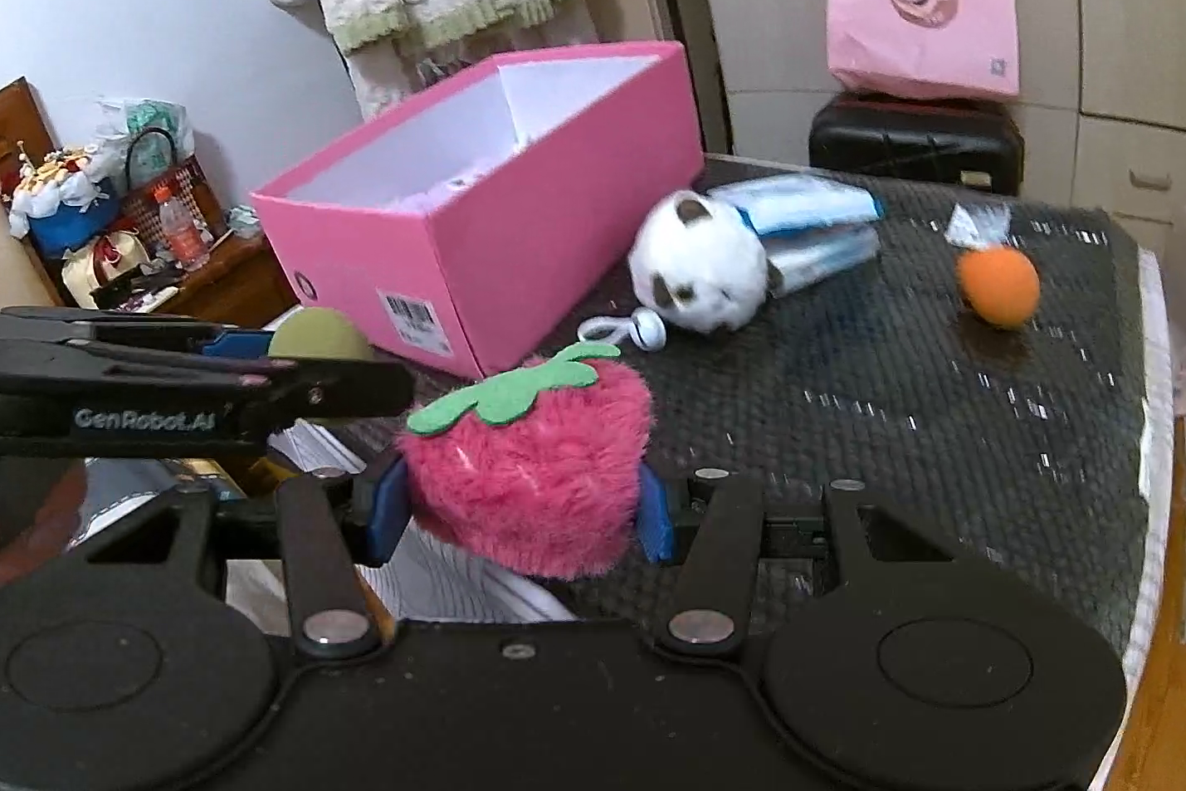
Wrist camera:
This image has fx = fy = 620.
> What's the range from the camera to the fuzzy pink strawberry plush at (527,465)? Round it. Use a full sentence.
Seen from the camera, the fuzzy pink strawberry plush at (527,465) lies at a depth of 5 in.
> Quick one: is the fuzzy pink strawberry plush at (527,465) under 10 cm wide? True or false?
true
